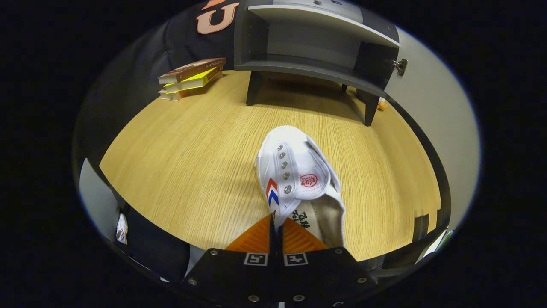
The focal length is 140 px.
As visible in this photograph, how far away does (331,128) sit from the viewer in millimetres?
283

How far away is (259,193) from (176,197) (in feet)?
0.436

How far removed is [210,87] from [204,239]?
0.505 m

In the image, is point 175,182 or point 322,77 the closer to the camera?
point 175,182

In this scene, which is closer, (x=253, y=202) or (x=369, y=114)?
(x=253, y=202)

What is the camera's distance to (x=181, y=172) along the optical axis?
19.4 cm

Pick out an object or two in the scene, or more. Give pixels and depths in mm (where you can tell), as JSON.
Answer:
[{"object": "shoe cabinet", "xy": [316, 47]}, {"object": "white shoe", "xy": [299, 179]}, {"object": "wooden table", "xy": [179, 162], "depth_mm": 205}]

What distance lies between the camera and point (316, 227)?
0.142m

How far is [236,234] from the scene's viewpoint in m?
0.145

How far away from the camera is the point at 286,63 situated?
0.233 metres

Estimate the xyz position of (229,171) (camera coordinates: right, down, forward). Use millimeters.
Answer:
(-72, 21, 201)

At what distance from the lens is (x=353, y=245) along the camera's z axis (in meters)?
0.138

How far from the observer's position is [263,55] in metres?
0.294

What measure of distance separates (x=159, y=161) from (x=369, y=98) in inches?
19.89

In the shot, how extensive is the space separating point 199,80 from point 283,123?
305mm

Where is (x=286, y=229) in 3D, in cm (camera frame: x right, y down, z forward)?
(0.8, 7.3, 11.2)

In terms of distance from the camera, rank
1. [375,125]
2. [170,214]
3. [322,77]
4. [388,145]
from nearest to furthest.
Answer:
[170,214] < [322,77] < [388,145] < [375,125]

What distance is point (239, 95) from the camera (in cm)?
34.5
